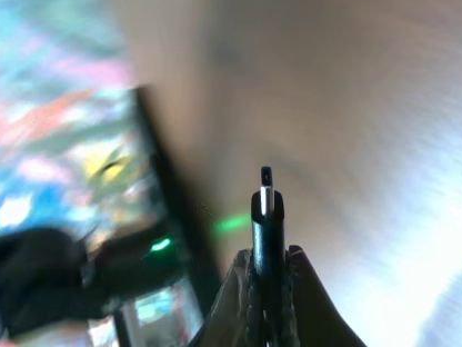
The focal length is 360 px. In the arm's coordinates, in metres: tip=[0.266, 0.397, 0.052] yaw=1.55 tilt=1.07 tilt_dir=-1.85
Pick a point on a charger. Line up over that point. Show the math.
Charger: pixel (263, 219)
Where the gripper would land: (411, 231)
Gap right in the image ~ 0.010 m (as if seen from straight overhead; perspective puts the point's pixel left of the landing spot)
Gap up in the image ~ 0.021 m
Image right, in the arm's axes = (cos(yaw), sin(yaw)) = (cos(1.55), sin(1.55)) = (0.021, 1.000)
Image up, in the arm's axes = (-sin(yaw), cos(yaw)) = (-1.000, 0.021)
Move = gap right * image right + gap up * image up = 0.010 * (0.021, 1.000) + 0.021 * (-1.000, 0.021) = (-0.021, 0.010) m
Target = tip + move = (0.266, 0.397) + (-0.021, 0.010) = (0.245, 0.407) m
Length of the move = sqrt((-0.021)**2 + 0.010**2) = 0.023 m
Lined up before the move (within 0.02 m)? 0.023 >= 0.02, so no
